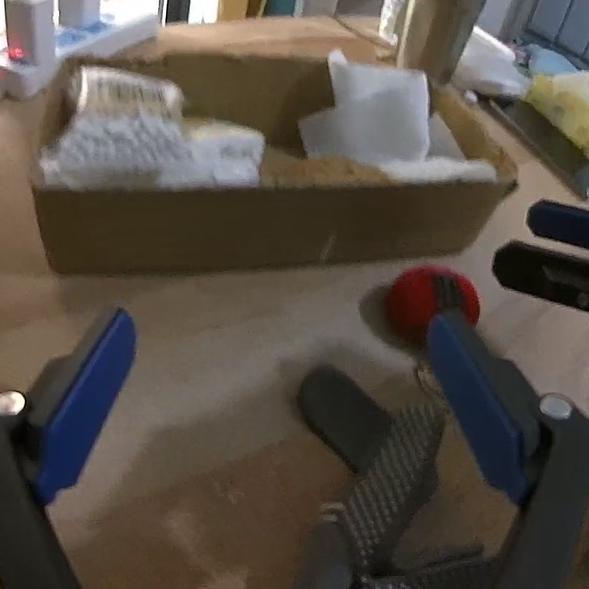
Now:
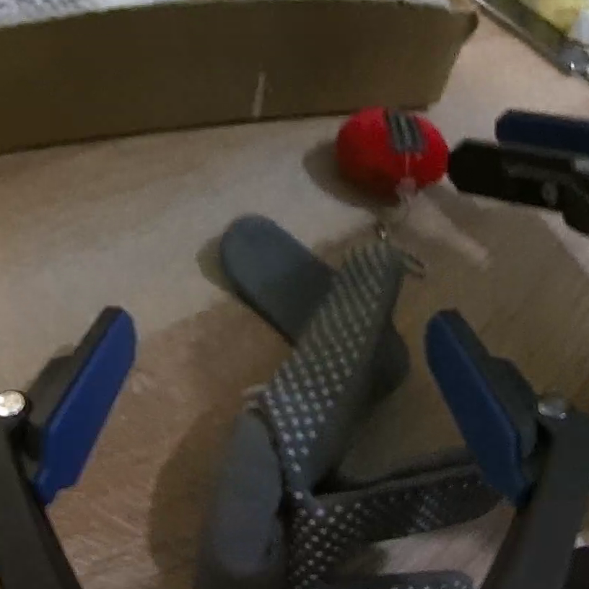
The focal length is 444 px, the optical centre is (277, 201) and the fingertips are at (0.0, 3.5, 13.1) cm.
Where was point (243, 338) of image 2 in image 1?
[316, 464]
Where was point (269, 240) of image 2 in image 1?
[335, 383]
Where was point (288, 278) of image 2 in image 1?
[353, 420]
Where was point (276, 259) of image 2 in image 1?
[341, 399]
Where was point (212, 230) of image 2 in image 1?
[288, 372]
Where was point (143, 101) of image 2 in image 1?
[228, 249]
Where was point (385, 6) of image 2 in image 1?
[445, 185]
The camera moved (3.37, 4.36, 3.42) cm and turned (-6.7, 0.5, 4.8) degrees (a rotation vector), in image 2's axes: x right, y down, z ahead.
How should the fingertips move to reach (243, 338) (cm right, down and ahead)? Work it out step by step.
Match in image 1: (316, 464)
Lens distortion: too large to triangulate
Depth by eye ≈ 14.0 cm
Right of the camera = (x - centre x) · depth / focal length = (243 - 277) · 14.0 / 444 = -1.1 cm
Down from the camera = (y - centre y) · depth / focal length = (338 - 201) · 14.0 / 444 = 4.3 cm
From the fingertips = (right, down, depth) - fingertips = (-1.1, 4.3, 14.0) - (0.0, 3.5, 13.1) = (-1.1, 0.8, 0.9) cm
Would closing now pinch that exact spot? maybe
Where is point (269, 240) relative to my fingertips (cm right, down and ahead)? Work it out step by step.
Match in image 1: (335, 383)
Lens distortion: too large to triangulate
Depth by eye ≈ 15.7 cm
Right of the camera = (x - centre x) · depth / focal length = (269 - 277) · 15.7 / 444 = -0.3 cm
Down from the camera = (y - centre y) · depth / focal length = (240 - 201) · 15.7 / 444 = 1.4 cm
From the fingertips = (right, down, depth) - fingertips = (-0.3, 1.4, 15.7) - (0.0, 3.5, 13.1) = (-0.3, -2.1, 2.6) cm
Would closing now pinch that exact spot? no
